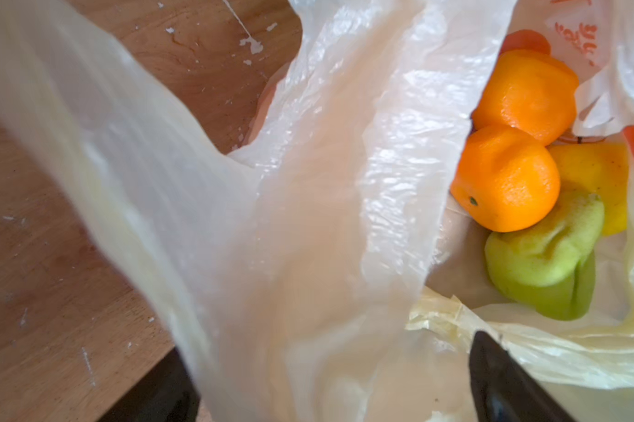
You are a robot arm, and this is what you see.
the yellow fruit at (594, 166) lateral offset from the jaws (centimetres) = right by 18.1
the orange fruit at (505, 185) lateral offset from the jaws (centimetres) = right by 11.1
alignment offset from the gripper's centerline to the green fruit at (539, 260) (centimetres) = right by 13.8, down by 5.5
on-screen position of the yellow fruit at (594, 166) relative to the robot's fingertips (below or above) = above
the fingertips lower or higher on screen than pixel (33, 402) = higher
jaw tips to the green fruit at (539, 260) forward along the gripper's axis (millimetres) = 99
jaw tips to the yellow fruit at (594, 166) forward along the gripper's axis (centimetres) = 13.0
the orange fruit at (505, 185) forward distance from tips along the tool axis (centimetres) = 11.3
